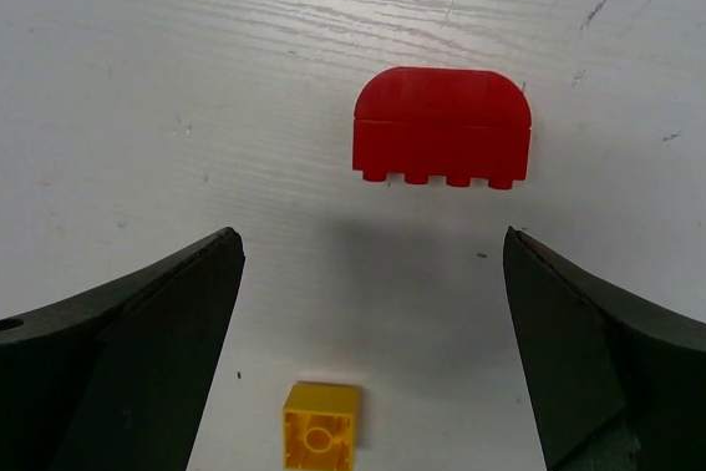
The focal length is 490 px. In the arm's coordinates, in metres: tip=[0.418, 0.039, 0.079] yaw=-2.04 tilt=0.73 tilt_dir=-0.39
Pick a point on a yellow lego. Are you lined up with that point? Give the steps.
Yellow lego: at (323, 428)
Spot straight below the gripper: (389, 199)
Offset right in the picture: about -0.027 m
Offset up in the picture: about -0.101 m
Picture right, in the arm's axes = (cos(yaw), sin(yaw)) = (cos(-2.04), sin(-2.04)) = (-0.452, -0.892)
Picture up, in the arm's axes = (-sin(yaw), cos(yaw)) = (0.892, -0.452)
Move = offset right * picture right + offset up * picture up = -0.027 * (-0.452, -0.892) + (-0.101) * (0.892, -0.452) = (-0.078, 0.070) m
New position = tip + move = (0.418, 0.039) + (-0.078, 0.070) = (0.340, 0.109) m
Distance to move = sqrt((-0.078)^2 + 0.070^2) = 0.105 m
Lined up (within 0.02 m)? 0.105 >= 0.02, so no
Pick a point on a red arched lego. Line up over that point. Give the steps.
Red arched lego: at (442, 126)
Spot straight below the gripper: (389, 199)
Offset right in the picture: about 0.022 m
Offset up in the picture: about 0.034 m
Picture right, in the arm's axes = (cos(yaw), sin(yaw)) = (cos(-2.04), sin(-2.04)) = (-0.452, -0.892)
Picture up, in the arm's axes = (-sin(yaw), cos(yaw)) = (0.892, -0.452)
Move = offset right * picture right + offset up * picture up = 0.022 * (-0.452, -0.892) + 0.034 * (0.892, -0.452) = (0.020, -0.035) m
New position = tip + move = (0.418, 0.039) + (0.020, -0.035) = (0.438, 0.004) m
Distance to move = sqrt(0.020^2 + (-0.035)^2) = 0.040 m
Lined up already (within 0.02 m)? 0.040 >= 0.02, so no
